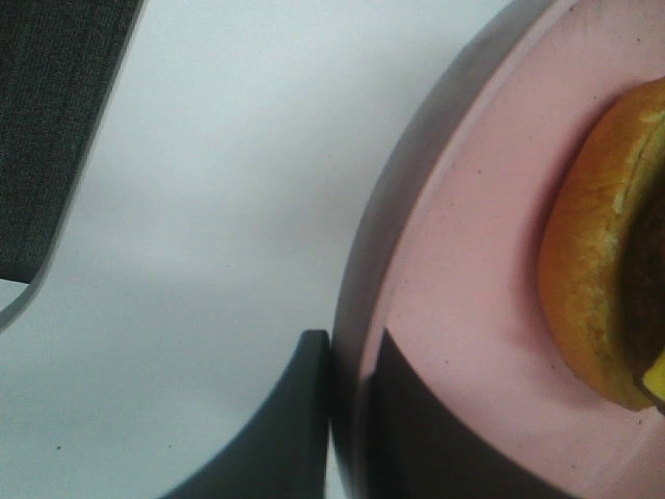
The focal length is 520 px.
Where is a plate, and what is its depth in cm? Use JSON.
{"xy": [468, 260], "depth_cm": 13.0}
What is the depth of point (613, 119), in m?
0.134
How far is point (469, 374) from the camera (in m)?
0.138
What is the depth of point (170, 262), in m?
0.208
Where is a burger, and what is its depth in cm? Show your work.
Location: (594, 282)
Opposite edges: (601, 117), (601, 394)
Apparent span = 394 - 117 = 277 px
Actual span ≈ 7.3 cm
Depth = focal length · actual span / apparent span = 520 · 7.3 / 277 = 13.7 cm
